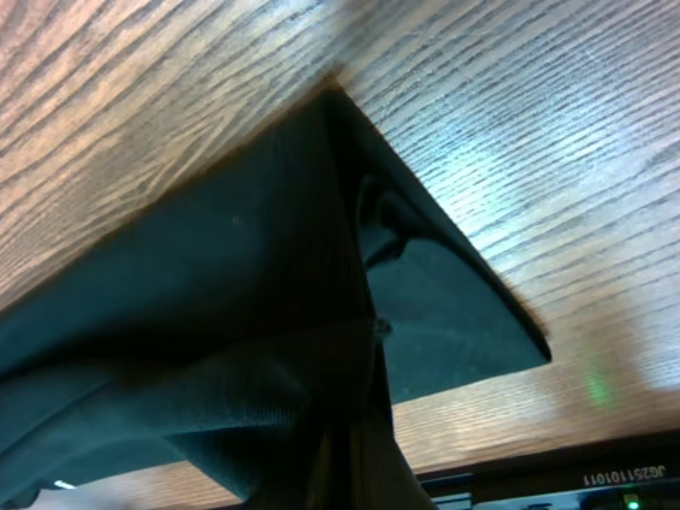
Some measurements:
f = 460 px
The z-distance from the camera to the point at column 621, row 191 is 166 mm.
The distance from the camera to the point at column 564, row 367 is 243 mm.
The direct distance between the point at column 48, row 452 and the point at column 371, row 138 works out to 309 mm.
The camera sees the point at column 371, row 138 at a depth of 160 mm.
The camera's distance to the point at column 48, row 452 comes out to 307 mm.
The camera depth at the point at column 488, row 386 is 263 mm.
